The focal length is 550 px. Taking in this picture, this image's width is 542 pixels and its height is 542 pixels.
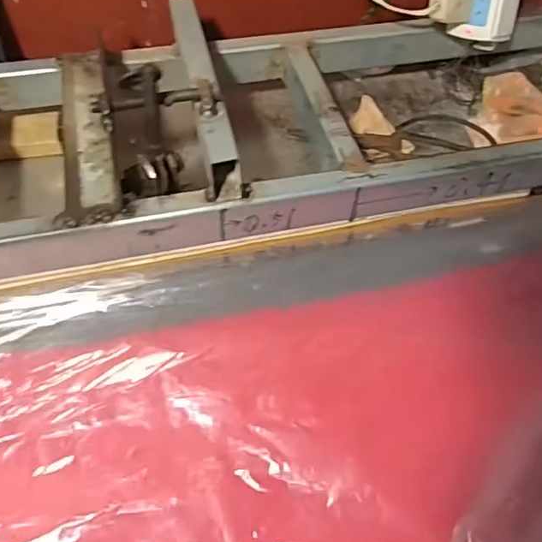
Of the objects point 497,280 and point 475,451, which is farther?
point 497,280

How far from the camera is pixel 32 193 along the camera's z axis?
0.488m

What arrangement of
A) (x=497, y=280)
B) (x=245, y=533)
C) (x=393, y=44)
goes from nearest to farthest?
(x=245, y=533) < (x=497, y=280) < (x=393, y=44)

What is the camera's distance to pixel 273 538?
0.337m

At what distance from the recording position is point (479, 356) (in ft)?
1.315

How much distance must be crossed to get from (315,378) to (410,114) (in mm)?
324

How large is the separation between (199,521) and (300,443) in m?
0.072

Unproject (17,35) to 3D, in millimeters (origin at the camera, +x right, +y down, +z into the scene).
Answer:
(-243, -226, 497)

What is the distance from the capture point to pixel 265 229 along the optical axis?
0.404 meters

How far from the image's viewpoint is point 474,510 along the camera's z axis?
0.362 metres

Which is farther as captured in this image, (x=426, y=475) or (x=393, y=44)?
(x=393, y=44)

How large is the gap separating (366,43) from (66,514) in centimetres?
45.3

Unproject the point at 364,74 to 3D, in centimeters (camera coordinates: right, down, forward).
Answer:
(10.2, -21.8, 58.7)

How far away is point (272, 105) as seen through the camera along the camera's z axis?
1.835 ft

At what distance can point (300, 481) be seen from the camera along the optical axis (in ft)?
1.146

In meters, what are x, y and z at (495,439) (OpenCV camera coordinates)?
(0.141, 0.103, 0.375)

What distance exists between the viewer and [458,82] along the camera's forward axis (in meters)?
0.597

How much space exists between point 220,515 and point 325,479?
64mm

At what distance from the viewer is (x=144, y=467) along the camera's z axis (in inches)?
13.48

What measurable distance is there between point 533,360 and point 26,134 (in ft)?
1.516

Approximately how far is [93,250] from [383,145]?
0.288 m

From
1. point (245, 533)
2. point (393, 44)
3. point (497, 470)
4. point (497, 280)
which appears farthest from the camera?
point (393, 44)
